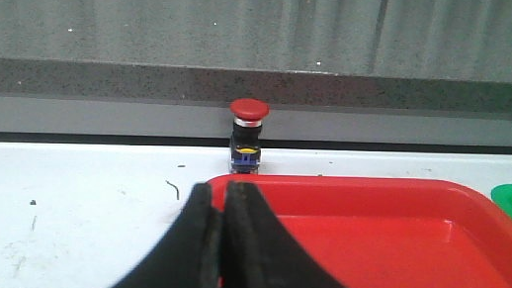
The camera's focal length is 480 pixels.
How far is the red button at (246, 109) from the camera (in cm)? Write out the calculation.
Physical size ≈ 3.8 cm
Edge pixels: (230, 109), (269, 109)
Size in pixels = 269 - 230 = 39 px
Distance = focal length · physical size / size in pixels = 480 · 3.8 / 39 = 46.8 cm
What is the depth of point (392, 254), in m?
0.41
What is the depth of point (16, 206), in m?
0.42
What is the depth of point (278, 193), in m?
0.44
